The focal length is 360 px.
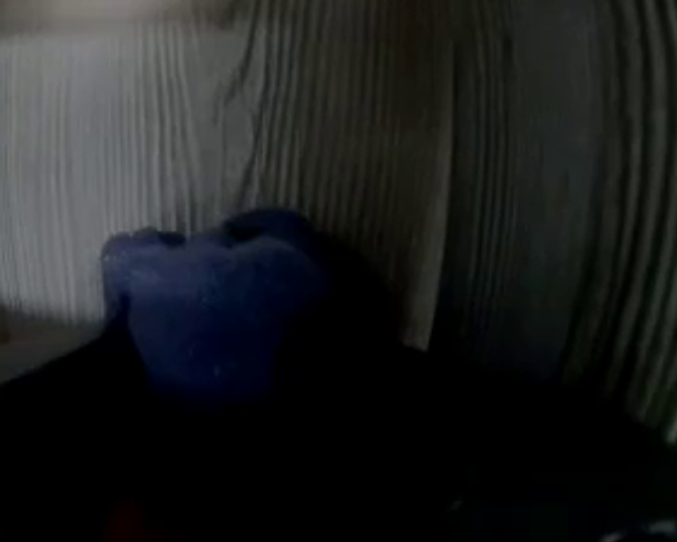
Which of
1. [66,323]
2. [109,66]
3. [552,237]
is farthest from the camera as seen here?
[66,323]

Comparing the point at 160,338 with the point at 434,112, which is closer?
the point at 160,338

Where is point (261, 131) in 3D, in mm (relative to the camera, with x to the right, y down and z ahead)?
(-23, -44, 109)

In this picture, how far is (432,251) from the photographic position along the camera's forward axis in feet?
0.411

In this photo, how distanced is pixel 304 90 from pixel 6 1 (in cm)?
13.0

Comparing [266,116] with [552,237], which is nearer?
[552,237]

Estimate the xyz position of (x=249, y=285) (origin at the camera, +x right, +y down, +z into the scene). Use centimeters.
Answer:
(-2.0, 0.4, 8.3)

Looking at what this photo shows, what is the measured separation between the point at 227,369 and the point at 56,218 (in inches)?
3.58

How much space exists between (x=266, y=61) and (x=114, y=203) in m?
0.075

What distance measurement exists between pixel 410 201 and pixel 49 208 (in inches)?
5.22

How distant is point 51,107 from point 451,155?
143 mm

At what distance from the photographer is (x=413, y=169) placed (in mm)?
118

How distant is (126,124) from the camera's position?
10.3 centimetres

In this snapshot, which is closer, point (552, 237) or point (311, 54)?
point (552, 237)

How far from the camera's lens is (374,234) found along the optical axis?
125 mm

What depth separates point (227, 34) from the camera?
0.315ft

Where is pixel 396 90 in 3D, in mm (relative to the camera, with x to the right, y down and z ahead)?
(21, -55, 109)

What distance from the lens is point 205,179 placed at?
0.370ft

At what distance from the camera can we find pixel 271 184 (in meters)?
0.115

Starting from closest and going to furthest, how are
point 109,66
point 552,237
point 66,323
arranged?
point 552,237 < point 109,66 < point 66,323

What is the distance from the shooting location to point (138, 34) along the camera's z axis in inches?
3.60

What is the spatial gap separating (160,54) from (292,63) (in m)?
0.046

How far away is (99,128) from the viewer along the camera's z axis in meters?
0.102
